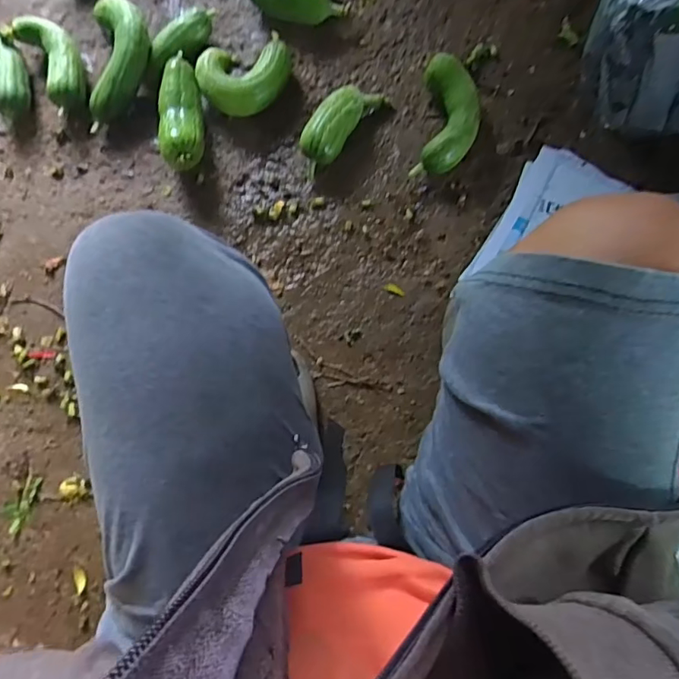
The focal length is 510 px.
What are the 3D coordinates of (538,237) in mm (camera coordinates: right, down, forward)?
(126, -64, 323)

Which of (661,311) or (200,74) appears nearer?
(661,311)

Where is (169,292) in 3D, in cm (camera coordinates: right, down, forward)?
(-10.9, -3.0, 32.8)

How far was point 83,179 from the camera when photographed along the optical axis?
0.80 metres

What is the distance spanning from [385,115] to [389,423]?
1.621 feet

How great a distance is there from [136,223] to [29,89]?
66.7cm

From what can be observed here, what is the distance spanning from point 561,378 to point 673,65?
2.173 ft

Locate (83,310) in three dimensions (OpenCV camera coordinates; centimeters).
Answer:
(-16.8, -1.9, 33.5)

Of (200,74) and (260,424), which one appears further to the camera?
(200,74)

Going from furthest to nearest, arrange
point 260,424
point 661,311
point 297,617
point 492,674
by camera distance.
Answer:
point 260,424, point 297,617, point 661,311, point 492,674

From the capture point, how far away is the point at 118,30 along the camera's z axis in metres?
0.78

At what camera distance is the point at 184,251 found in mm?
344

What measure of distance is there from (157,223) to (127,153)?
1.828 ft

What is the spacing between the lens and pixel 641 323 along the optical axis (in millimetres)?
265

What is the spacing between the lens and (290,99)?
817 mm

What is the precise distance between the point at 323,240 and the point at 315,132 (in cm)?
15.8

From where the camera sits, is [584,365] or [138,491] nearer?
[584,365]

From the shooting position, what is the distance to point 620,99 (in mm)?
775

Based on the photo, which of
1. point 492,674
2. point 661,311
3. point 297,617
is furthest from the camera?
point 297,617

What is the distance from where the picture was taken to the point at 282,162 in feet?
2.67

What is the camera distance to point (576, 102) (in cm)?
83.6

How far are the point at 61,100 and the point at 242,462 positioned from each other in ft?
2.40

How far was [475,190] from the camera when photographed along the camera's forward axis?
802 mm
